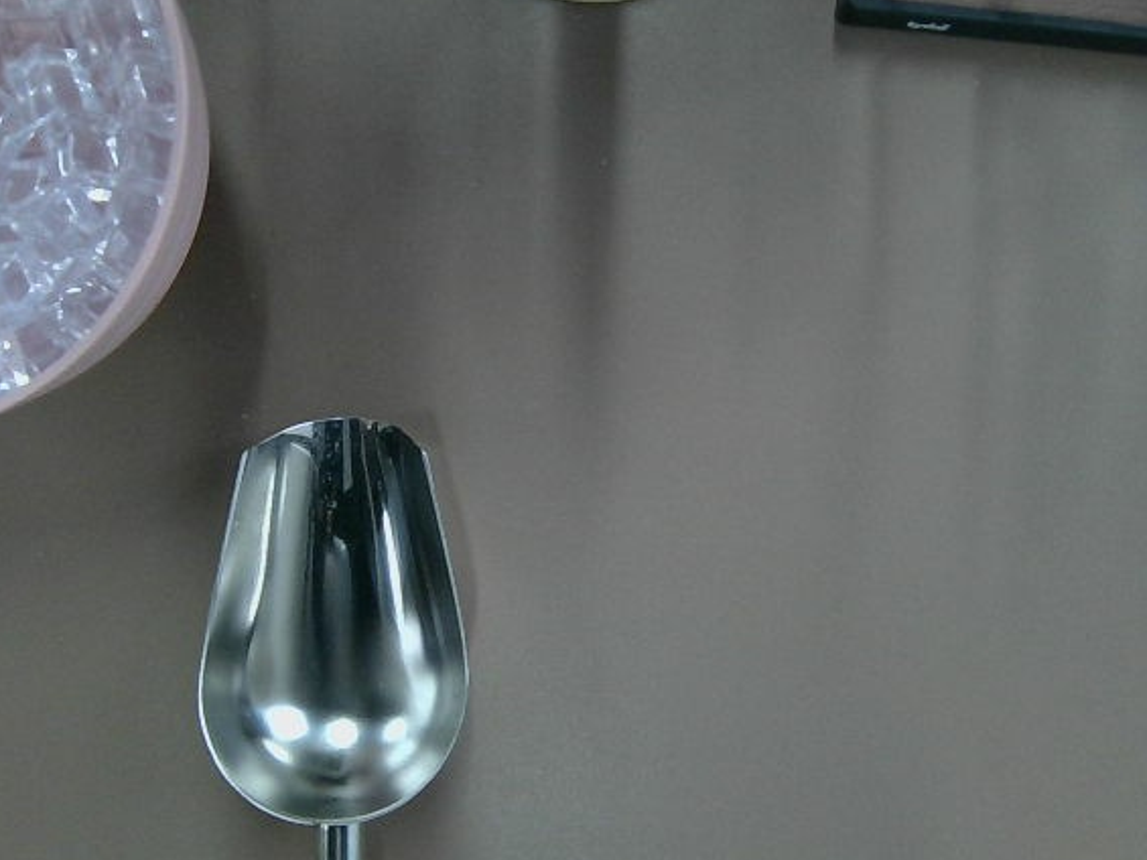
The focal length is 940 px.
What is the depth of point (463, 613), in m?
0.383
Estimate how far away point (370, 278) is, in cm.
37.1
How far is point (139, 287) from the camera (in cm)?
27.7
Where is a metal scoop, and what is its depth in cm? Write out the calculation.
Pixel: (333, 664)
Endpoints: (199, 687), (465, 687)
Size in pixels = 465 − 199 = 266 px
Actual size ≈ 9.7 cm
Distance from the camera = focal length × actual size / size in pixels = 940 × 9.7 / 266 = 34.3 cm
